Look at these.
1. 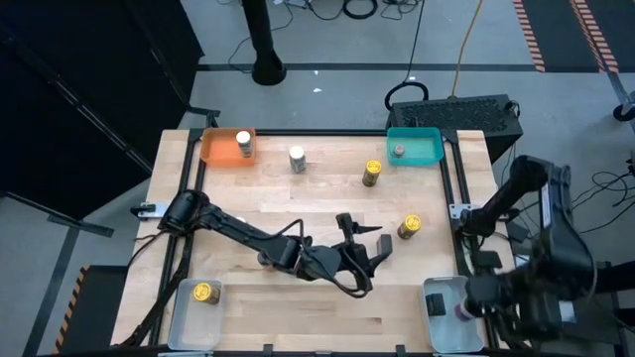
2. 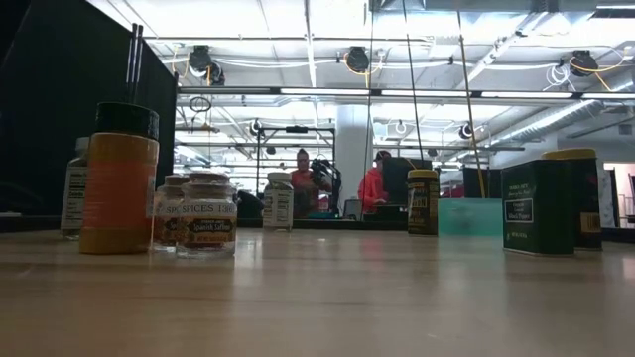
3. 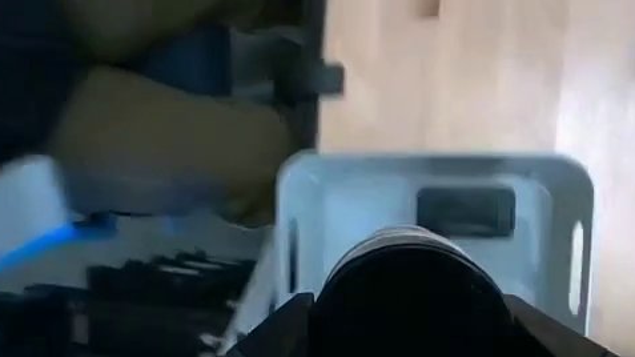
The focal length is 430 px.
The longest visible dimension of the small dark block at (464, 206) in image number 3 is 5.7 cm.
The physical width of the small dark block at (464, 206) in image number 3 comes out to 3.0 cm.
